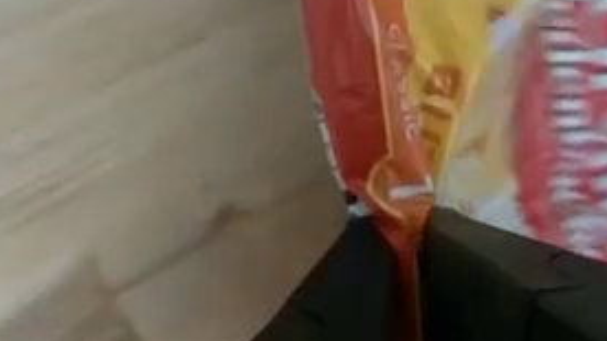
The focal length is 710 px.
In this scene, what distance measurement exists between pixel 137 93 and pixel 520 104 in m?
0.068

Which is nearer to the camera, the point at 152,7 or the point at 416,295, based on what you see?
the point at 416,295

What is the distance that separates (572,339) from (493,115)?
0.068 meters

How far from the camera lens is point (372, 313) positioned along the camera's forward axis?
72 mm

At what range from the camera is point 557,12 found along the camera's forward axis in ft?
0.421

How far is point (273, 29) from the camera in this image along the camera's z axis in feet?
0.410

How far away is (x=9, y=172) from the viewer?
0.113 m

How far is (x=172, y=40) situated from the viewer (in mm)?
119

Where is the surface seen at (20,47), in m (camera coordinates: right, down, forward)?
(-0.043, -0.019, 0.110)

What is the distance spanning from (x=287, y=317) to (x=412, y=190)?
4.1 centimetres

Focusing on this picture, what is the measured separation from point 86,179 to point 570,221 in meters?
0.090

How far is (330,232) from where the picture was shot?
0.138 meters

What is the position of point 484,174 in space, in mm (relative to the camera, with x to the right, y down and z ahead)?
(33, 1, 128)

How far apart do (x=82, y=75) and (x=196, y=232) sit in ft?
0.110

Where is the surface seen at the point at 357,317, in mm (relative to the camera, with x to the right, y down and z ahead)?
(5, 14, 71)

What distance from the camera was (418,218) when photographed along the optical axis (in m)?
0.099

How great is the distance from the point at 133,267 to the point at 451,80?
6.2cm

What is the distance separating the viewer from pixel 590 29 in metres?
0.133

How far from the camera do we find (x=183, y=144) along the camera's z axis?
123 millimetres
